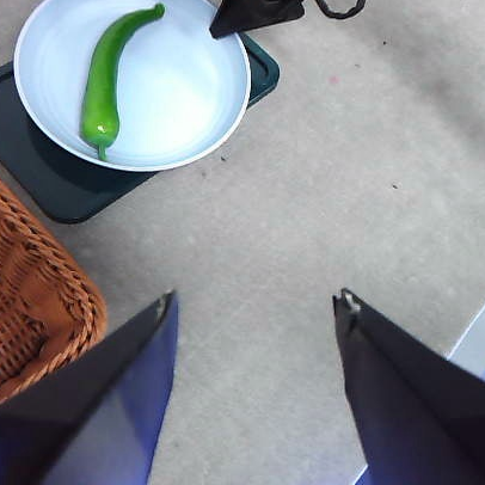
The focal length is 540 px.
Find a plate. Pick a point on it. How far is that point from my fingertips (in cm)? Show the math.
Where the fingertips would meet: at (258, 308), depth: about 13.3 cm
Plate: at (184, 79), depth: about 52.1 cm
Ahead = object depth - fingertip depth = 52.1 - 13.3 = 38.8 cm
Right of the fingertips: about -7.1 cm
Down from the fingertips: about -14.2 cm
Distance = sqrt(ahead^2 + right^2 + down^2) = sqrt(38.8^2 + (-7.1)^2 + (-14.2)^2) = 41.9 cm
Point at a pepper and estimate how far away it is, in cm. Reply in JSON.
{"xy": [99, 126], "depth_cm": 44.4}
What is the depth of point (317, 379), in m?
0.42
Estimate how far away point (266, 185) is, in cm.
48.9
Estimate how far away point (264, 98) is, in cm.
53.6
